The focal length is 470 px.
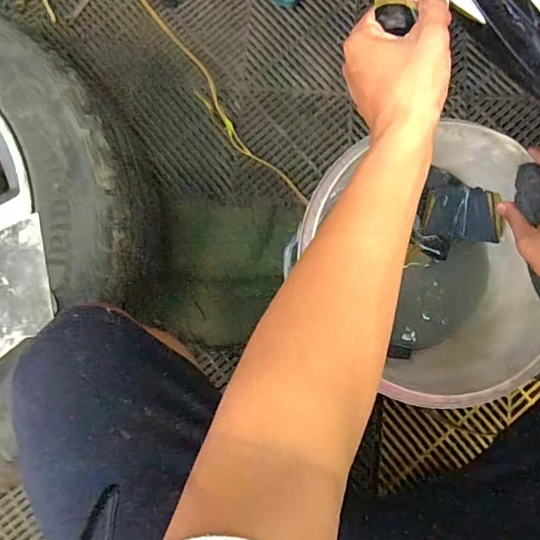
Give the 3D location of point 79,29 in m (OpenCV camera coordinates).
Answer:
(-0.350, -0.448, 0.853)

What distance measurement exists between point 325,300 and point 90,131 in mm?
456

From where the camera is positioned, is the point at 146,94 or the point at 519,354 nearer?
the point at 519,354

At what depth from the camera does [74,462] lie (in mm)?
411

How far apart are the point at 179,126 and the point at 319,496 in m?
0.69

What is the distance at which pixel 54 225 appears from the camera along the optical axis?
580 millimetres

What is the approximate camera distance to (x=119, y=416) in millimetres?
423

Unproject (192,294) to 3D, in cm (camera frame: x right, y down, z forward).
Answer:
(-12.9, 3.7, 82.3)

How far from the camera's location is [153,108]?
32.34 inches

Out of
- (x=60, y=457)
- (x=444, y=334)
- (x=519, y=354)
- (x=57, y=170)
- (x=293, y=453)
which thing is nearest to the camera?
(x=293, y=453)

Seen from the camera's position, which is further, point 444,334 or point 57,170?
point 444,334

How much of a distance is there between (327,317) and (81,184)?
420mm

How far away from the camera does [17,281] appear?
0.58 metres

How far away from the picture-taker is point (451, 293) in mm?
659

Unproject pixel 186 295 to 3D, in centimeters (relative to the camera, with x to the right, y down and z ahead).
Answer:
(-13.9, 3.9, 82.0)

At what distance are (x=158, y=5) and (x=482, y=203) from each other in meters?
0.68

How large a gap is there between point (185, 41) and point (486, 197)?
595 millimetres

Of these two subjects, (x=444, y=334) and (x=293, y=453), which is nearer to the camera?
(x=293, y=453)

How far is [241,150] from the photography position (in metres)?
0.81

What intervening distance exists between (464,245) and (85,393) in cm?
50.5

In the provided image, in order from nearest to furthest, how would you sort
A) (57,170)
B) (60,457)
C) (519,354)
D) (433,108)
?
1. (433,108)
2. (60,457)
3. (519,354)
4. (57,170)

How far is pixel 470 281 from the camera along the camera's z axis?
65.1 cm

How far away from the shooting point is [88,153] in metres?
0.60
